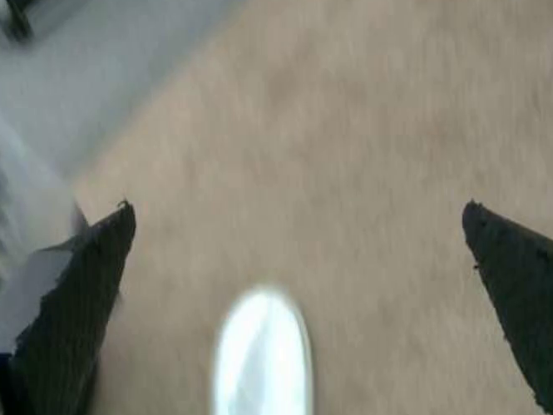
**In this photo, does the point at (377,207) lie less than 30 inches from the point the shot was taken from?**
Yes

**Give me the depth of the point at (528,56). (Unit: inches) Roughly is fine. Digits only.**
22

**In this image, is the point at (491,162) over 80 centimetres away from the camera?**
No

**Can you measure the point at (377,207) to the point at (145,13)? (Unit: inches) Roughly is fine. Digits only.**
37

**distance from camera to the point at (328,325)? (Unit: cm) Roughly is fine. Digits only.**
42

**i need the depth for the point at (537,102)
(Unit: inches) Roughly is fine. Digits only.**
20

